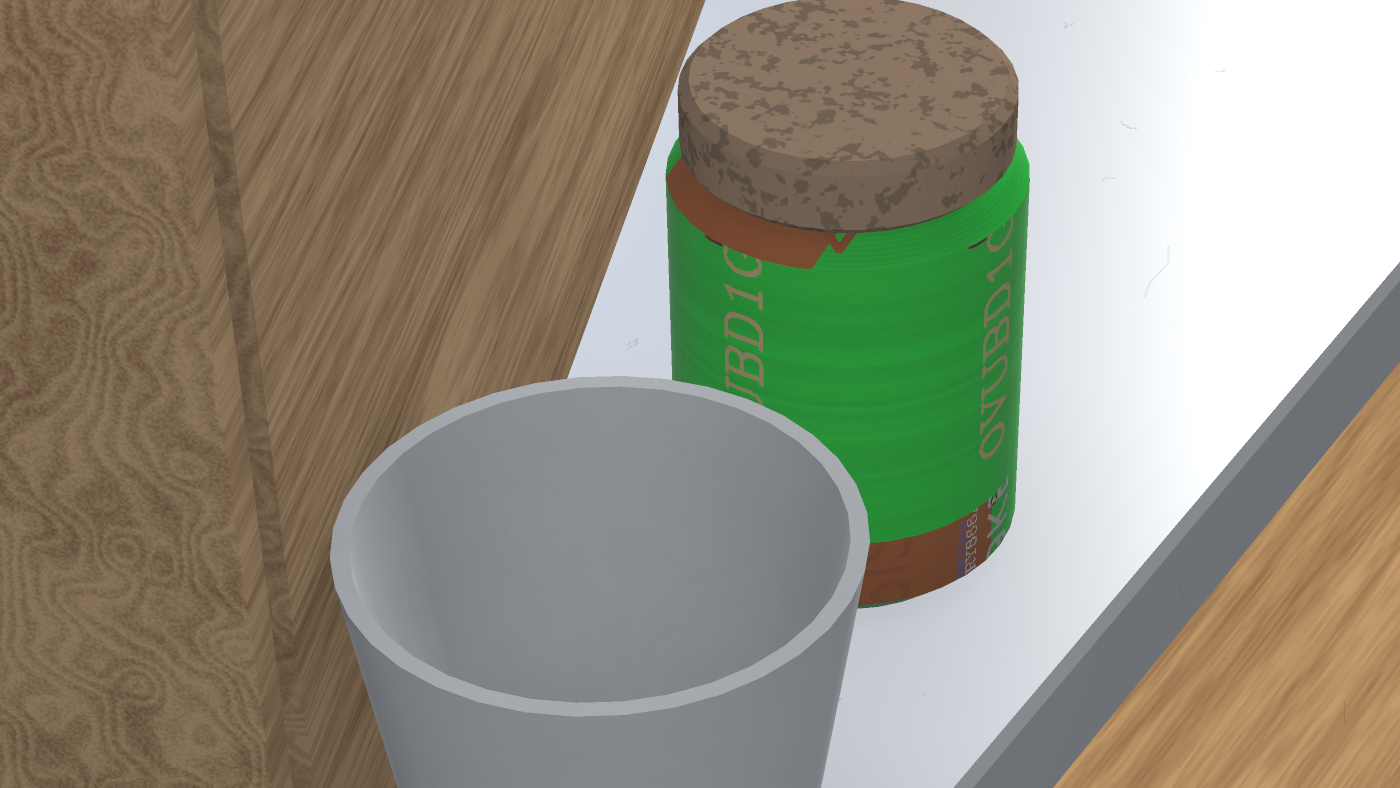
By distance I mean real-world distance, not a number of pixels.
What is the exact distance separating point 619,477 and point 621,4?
0.189 metres

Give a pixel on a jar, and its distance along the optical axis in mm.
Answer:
[862,261], 579 mm

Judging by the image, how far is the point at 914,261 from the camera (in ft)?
1.902

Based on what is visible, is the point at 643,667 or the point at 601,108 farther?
the point at 601,108

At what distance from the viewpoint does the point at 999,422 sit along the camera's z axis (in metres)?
0.617

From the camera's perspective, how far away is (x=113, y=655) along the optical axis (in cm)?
50.3

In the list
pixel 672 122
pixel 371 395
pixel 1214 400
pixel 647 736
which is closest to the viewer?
pixel 647 736

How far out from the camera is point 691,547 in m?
0.557

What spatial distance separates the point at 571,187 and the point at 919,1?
169mm

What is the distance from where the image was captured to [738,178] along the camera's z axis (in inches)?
22.79

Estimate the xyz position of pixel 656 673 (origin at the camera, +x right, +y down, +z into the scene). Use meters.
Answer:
(-0.008, 0.048, 0.571)

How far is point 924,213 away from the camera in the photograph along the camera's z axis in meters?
0.578

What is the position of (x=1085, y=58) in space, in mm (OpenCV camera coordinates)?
(93, -81, 795)

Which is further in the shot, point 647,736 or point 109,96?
point 647,736

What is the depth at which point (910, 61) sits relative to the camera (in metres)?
0.597

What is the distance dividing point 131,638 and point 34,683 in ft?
0.068

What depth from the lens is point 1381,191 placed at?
74.5cm

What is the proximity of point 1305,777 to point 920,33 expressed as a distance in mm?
1146
